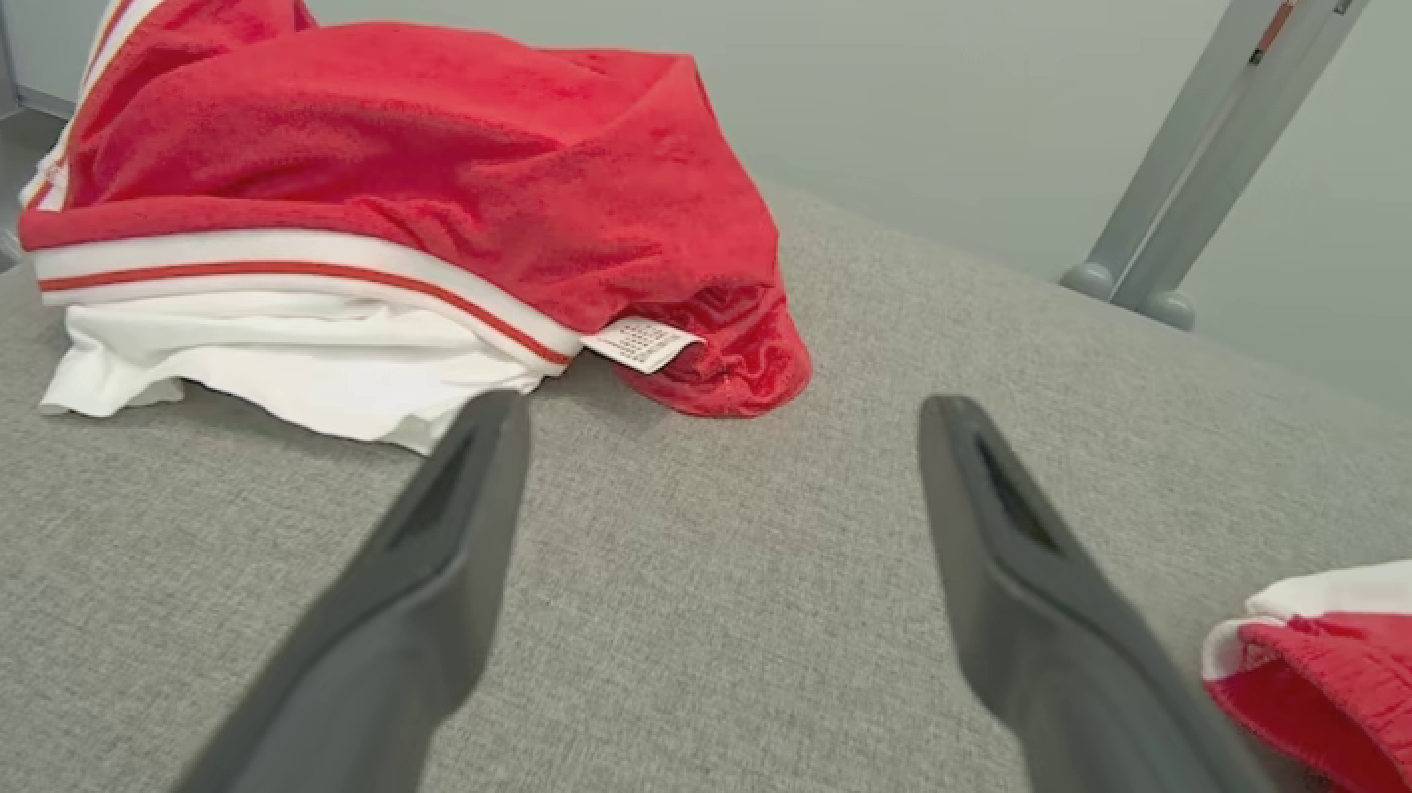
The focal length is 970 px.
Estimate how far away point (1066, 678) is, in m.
0.072
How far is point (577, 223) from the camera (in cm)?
27.9
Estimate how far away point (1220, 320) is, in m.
0.769
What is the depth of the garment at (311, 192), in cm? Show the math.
Actual span: about 22.8 cm
Edge pixels: (41, 163), (777, 244)
Span in the image = sqrt((777 - 41)^2 + (244 - 163)^2) = 740 px
Distance = focal length * actual span / span in the image = 970 * 22.8 / 740 = 29.9 cm
